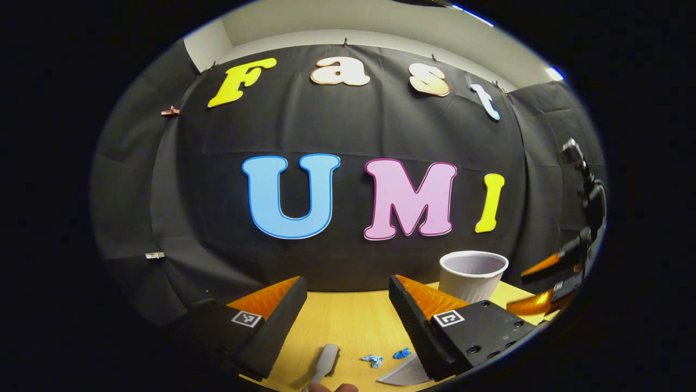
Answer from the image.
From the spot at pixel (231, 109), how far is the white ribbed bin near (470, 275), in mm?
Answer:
That's roughly 965 millimeters.
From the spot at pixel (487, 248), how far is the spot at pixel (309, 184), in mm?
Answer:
That's roughly 801 millimeters.
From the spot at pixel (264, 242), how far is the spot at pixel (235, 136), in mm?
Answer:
That's roughly 420 millimeters.
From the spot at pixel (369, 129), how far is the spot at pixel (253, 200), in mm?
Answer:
That's roughly 439 millimeters.
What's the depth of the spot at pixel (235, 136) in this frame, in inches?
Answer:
It's roughly 18.8 inches from the lens.
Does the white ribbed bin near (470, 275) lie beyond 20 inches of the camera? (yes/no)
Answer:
no
